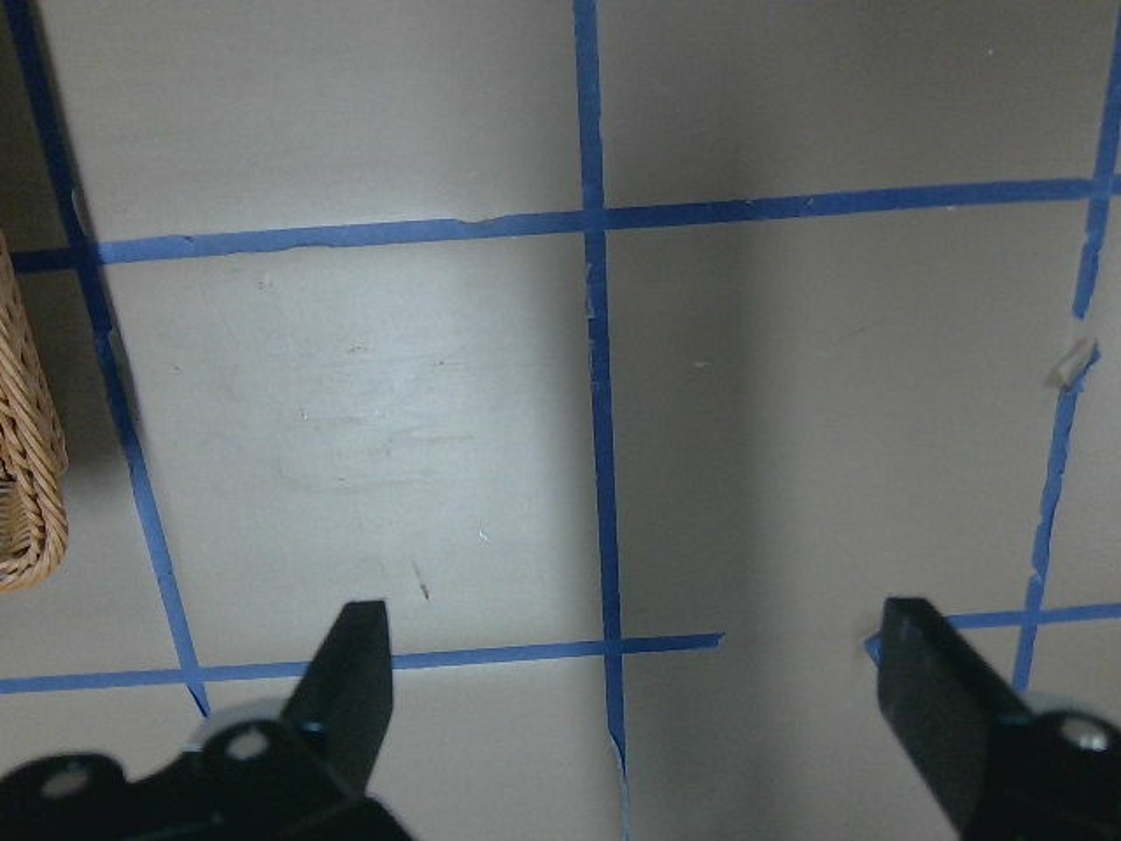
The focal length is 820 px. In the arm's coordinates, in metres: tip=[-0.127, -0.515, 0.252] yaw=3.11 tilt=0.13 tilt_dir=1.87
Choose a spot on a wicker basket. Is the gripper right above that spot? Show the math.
Wicker basket: at (32, 451)
Where the gripper would land: (586, 327)
Gap right in the image ≈ -0.232 m
Gap up in the image ≈ -0.031 m
Image right, in the arm's axes = (cos(yaw), sin(yaw)) = (cos(3.11), sin(3.11)) = (-1.000, 0.032)
Image up, in the arm's axes = (-sin(yaw), cos(yaw)) = (-0.032, -1.000)
Move = gap right × image right + gap up × image up = -0.232 × (-1.000, 0.032) + (-0.031) × (-0.032, -1.000) = (0.233, 0.024) m
Goal = tip + move = (-0.127, -0.515) + (0.233, 0.024) = (0.106, -0.491) m
Distance to move = √(0.233² + 0.024²) = 0.234 m
Lined up (within 0.02 m)? 0.234 ≥ 0.02, so no
